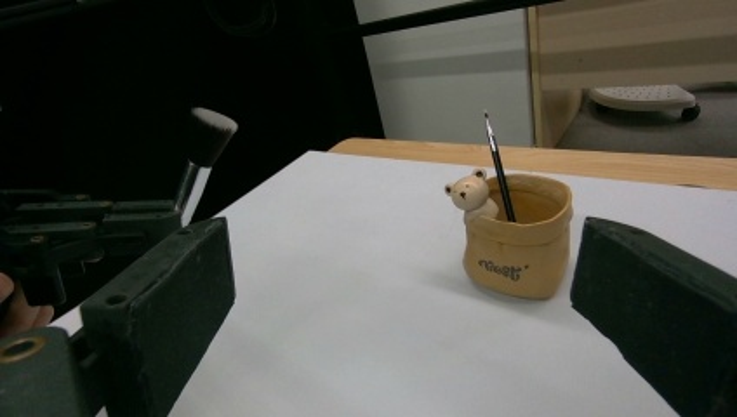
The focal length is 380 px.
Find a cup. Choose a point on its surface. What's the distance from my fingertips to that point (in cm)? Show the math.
Where the fingertips would meet: pixel (397, 230), depth ≈ 11.2 cm
Cup: pixel (518, 242), depth ≈ 26.5 cm
Ahead = object depth − fingertip depth = 26.5 − 11.2 = 15.3 cm
Right of the fingertips ≈ 9.7 cm
Down from the fingertips ≈ 1.7 cm
Straight-line distance = √(ahead² + right² + down²) = √(15.3² + 9.7² + 1.7²) = 18.2 cm
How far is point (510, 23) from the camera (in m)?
1.337
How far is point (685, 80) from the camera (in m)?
1.175
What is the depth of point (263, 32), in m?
1.452
